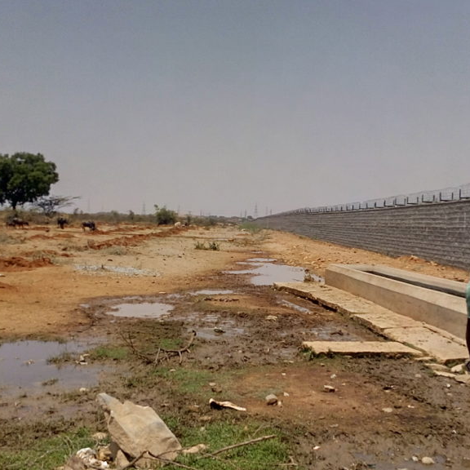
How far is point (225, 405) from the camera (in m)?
5.227
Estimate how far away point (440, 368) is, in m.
6.984
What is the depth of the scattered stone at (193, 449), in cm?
417.2
